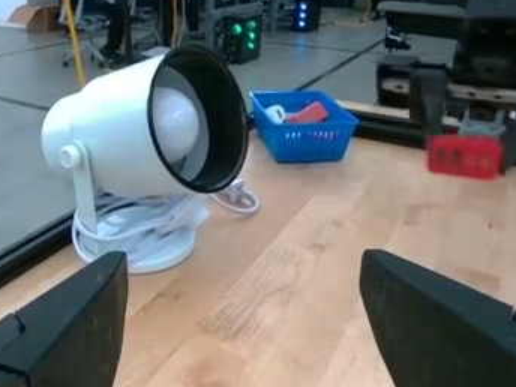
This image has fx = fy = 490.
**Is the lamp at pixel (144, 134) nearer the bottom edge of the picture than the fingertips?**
No.

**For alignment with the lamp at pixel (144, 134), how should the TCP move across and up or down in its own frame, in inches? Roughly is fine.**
Left by 2 inches, then down by 1 inch.

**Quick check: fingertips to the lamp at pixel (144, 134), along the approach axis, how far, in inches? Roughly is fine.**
~9 inches.

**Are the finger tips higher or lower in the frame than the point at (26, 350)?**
In the frame, the finger tips appear higher than the point at (26, 350).

